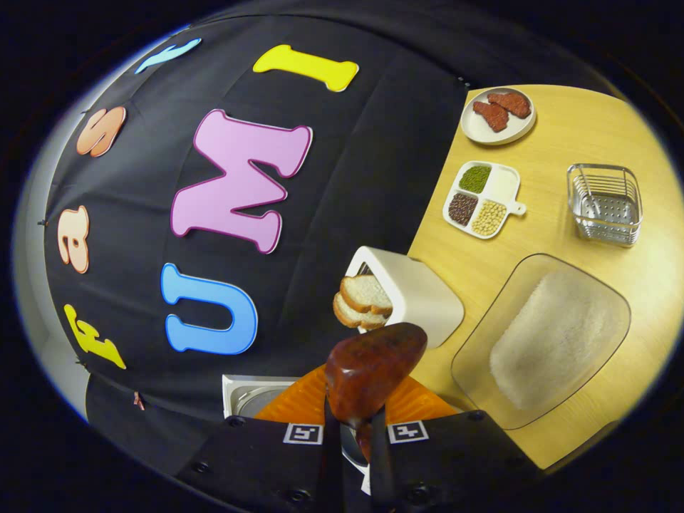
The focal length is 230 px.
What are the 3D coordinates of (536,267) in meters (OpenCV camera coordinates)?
(0.289, 0.017, 0.248)

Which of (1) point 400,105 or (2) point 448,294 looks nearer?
(2) point 448,294

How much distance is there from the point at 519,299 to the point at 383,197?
17.31 inches

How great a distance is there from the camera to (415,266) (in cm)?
43.1

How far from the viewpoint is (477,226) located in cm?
36.3

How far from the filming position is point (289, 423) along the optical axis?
0.214 feet

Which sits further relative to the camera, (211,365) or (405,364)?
(211,365)

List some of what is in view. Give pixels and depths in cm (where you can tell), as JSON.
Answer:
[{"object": "spoon", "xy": [371, 370], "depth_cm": 7.2}, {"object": "cooker lid", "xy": [251, 395]}, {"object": "wire basket", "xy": [604, 204]}, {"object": "holder", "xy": [411, 292], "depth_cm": 31.8}]

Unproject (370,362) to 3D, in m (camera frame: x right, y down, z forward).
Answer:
(0.010, 0.043, 0.073)

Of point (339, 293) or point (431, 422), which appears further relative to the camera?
point (339, 293)

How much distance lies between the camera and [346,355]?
0.077 metres

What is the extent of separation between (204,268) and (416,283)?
20.05 inches

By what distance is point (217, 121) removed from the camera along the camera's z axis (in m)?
0.409

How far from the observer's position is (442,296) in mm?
344

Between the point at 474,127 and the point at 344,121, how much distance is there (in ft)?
1.055

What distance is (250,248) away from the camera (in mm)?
543

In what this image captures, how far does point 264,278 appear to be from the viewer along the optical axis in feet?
1.889

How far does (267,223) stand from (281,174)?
140mm
